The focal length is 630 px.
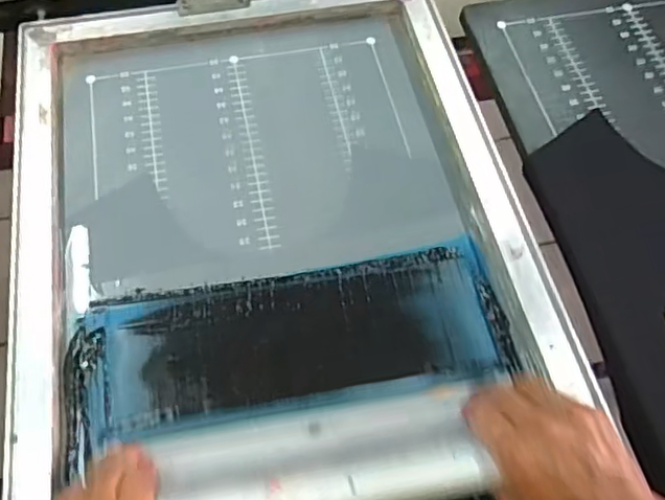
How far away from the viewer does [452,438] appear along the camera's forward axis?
460 millimetres

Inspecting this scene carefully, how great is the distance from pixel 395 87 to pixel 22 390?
465 millimetres

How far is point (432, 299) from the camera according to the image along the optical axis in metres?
0.591

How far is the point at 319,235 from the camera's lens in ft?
1.988

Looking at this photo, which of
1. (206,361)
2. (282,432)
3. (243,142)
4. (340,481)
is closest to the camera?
(340,481)

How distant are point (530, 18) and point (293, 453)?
0.560m

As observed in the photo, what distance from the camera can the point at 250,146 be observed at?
2.096 ft

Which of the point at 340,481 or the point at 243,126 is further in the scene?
the point at 243,126

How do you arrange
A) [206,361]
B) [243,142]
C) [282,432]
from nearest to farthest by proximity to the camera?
[282,432]
[206,361]
[243,142]

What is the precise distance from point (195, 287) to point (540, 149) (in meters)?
0.375

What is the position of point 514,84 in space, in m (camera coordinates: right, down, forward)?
(0.201, -0.186, 0.703)

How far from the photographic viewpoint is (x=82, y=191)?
596mm

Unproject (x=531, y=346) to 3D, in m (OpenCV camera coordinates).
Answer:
(0.165, 0.078, 0.570)

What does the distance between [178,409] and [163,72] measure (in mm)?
352

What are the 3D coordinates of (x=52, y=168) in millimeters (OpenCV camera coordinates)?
(-270, -78, 581)

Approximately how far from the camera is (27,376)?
20.12 inches

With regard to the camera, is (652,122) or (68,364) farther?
(652,122)

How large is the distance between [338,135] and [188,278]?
0.212 m

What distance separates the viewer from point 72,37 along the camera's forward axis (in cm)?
64.3

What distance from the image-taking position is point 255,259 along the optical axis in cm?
59.2

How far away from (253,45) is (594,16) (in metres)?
0.403

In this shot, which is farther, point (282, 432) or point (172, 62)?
point (172, 62)

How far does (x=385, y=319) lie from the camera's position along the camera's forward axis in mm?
581
